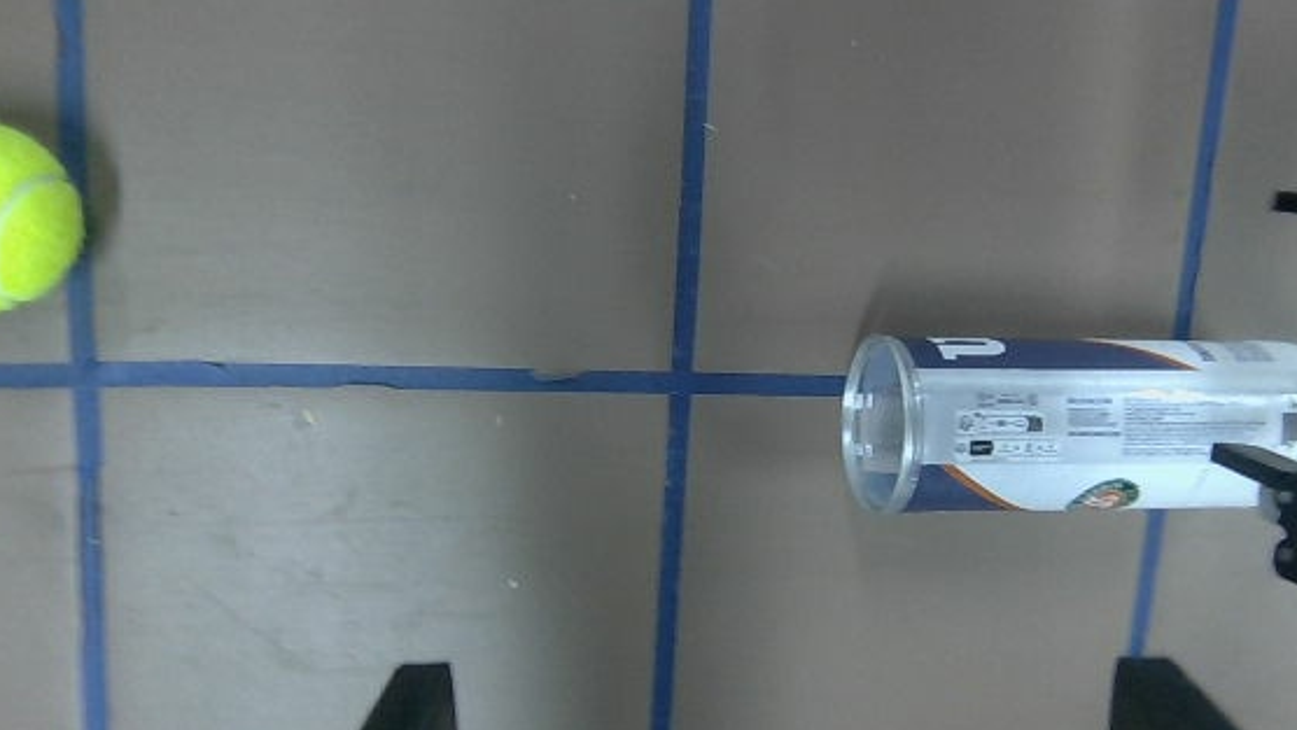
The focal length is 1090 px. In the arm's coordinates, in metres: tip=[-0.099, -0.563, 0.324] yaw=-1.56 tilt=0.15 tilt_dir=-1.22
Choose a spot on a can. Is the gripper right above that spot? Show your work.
Can: pixel (1081, 430)
Spot straight below the gripper: (639, 394)
Error right in the picture ≈ 0.172 m
Error up in the picture ≈ -0.012 m
Picture right, in the arm's axes = (cos(yaw), sin(yaw)) = (cos(-1.56), sin(-1.56)) = (0.011, -1.000)
Picture up, in the arm's axes = (-sin(yaw), cos(yaw)) = (1.000, 0.011)
Move = error right × picture right + error up × picture up = 0.172 × (0.011, -1.000) + (-0.012) × (1.000, 0.011) = (-0.010, -0.172) m
New position = tip + move = (-0.099, -0.563) + (-0.010, -0.172) = (-0.109, -0.735) m
Distance to move = √((-0.010)² + (-0.172)²) = 0.172 m
Lined up (within 0.02 m)? 0.172 ≥ 0.02, so no
